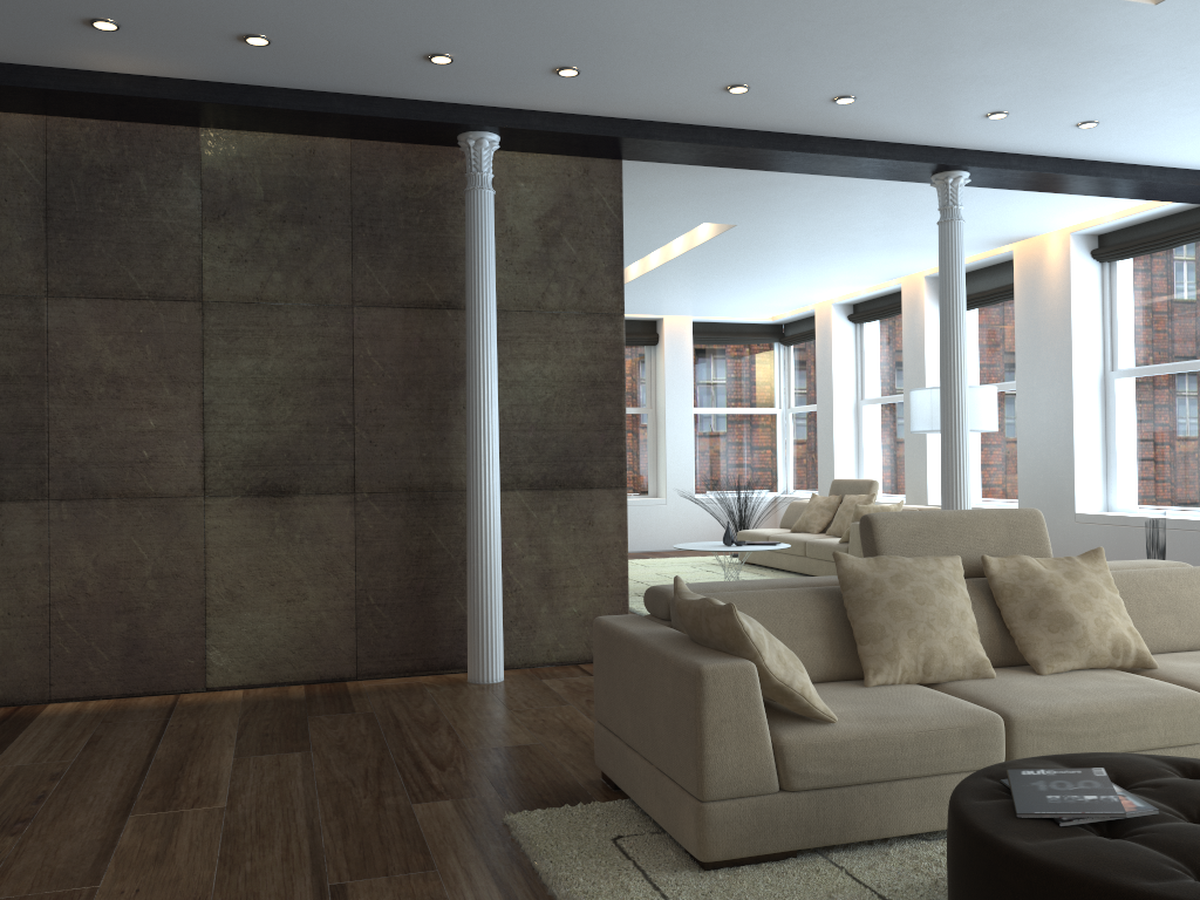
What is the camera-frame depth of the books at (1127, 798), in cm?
237.1
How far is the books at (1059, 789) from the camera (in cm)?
237.9
